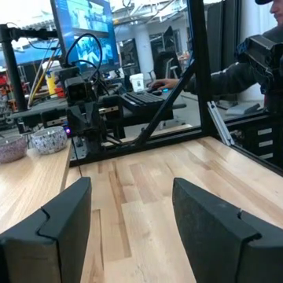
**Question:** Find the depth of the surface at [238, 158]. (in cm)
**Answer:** It's roughly 63 cm from the lens.

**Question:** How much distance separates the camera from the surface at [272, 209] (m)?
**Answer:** It's 0.43 m away.

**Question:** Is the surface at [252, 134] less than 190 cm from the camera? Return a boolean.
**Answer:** true

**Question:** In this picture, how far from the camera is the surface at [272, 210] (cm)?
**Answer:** 43 cm or so.

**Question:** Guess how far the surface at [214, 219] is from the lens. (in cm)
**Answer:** The camera is 7 cm from the surface at [214, 219].

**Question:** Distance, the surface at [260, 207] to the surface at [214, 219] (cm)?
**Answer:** Approximately 42 cm.

